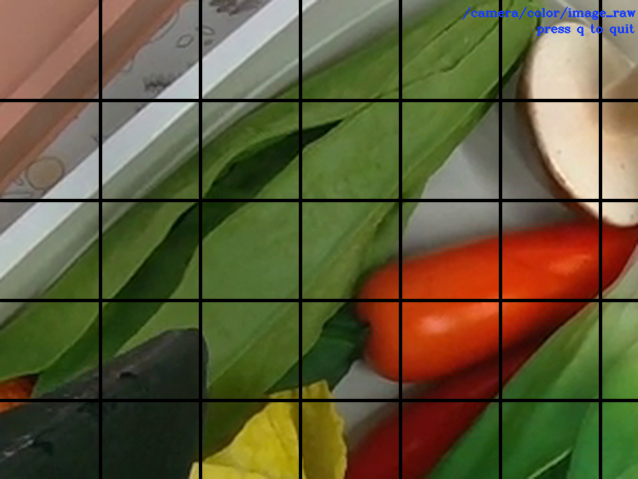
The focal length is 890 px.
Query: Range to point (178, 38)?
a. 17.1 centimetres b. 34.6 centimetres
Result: b.
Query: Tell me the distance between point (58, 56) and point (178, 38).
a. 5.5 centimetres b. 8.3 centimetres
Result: a.
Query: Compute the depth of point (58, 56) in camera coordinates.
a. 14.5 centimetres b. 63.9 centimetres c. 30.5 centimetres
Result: c.
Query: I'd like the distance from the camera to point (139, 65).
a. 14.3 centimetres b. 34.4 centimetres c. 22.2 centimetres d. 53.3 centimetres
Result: b.
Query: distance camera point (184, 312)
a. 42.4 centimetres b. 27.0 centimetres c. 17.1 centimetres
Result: b.
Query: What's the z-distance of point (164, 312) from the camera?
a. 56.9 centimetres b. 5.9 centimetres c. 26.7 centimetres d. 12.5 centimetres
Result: c.
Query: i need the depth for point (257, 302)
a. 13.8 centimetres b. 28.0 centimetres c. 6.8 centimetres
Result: b.
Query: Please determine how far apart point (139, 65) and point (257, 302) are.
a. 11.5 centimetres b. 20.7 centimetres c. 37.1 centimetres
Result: a.
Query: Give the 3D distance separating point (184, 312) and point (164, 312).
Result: 0.6 centimetres
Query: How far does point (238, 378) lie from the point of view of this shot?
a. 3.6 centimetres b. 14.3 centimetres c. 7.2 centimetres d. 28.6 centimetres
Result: d.
